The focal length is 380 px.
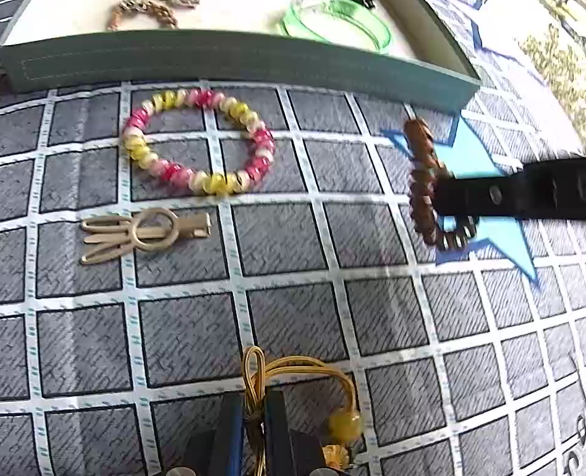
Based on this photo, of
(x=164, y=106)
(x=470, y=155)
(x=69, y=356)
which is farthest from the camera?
(x=470, y=155)

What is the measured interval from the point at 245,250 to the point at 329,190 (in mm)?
54

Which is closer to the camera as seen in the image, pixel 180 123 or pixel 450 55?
pixel 180 123

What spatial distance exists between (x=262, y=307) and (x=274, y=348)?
1.7cm

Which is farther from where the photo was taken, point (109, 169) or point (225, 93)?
point (225, 93)

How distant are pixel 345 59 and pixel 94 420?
21.3cm

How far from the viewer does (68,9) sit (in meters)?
0.206

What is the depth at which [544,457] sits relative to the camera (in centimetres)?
15.6

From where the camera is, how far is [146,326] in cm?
13.3

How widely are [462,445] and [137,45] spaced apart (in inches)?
9.80

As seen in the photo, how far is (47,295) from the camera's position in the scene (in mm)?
126

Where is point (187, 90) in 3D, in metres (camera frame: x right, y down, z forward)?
(-0.052, -0.079, 0.184)

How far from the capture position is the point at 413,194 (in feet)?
0.507

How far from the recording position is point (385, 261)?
0.176 metres

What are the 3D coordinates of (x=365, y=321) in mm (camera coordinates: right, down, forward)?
(32, 35, 160)

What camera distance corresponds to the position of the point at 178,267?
0.485 ft

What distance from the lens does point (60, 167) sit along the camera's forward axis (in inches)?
6.00

